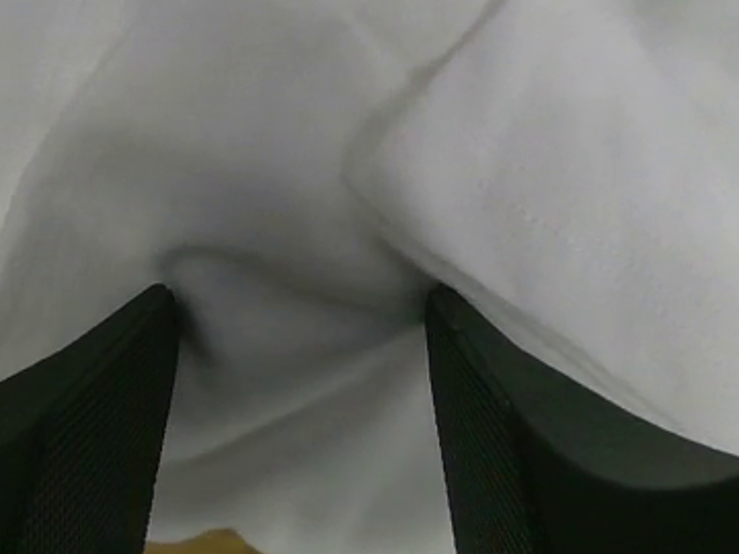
I need to know: is the spot at pixel (532, 370) nearer the camera than the spot at pixel (85, 31) is?
[a] No
[b] Yes
Answer: b
What's the camera depth reading for the spot at pixel (339, 1)?
[a] 34 mm
[b] 67 mm
[c] 131 mm
Answer: c
What's the depth to the spot at pixel (692, 25)?
[a] 32 mm
[b] 282 mm
[c] 67 mm
[d] 137 mm
Answer: d
Is the camera more than 50 mm away from the spot at pixel (29, 21)?
[a] No
[b] Yes
Answer: b
For this image, determine the depth of the spot at pixel (70, 91).
[a] 73 mm
[b] 251 mm
[c] 468 mm
[d] 135 mm
Answer: d
Depth estimate for the spot at pixel (271, 296), please.
[a] 1454 mm
[b] 314 mm
[c] 675 mm
[d] 146 mm
Answer: d
